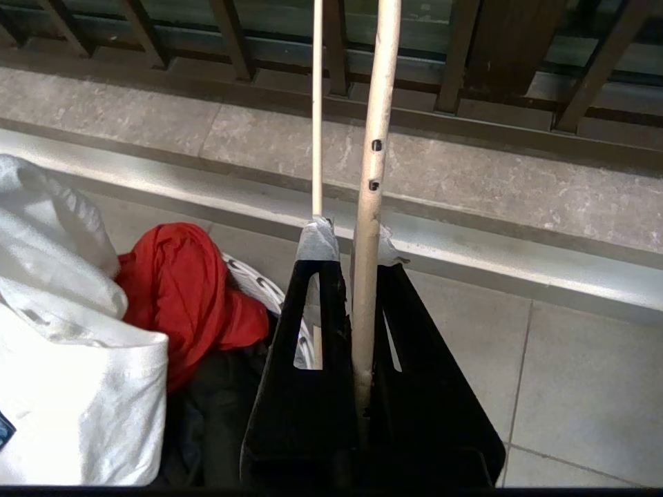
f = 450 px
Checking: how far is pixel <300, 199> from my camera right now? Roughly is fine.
Approx. 0.73 m.
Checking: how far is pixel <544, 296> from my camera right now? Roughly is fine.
Approx. 0.74 m.
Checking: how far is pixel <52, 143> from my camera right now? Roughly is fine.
Approx. 0.80 m.
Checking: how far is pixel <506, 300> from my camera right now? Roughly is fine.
Approx. 0.77 m.
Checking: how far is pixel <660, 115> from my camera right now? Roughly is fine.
Approx. 0.49 m.
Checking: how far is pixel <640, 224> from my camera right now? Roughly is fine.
Approx. 0.51 m.
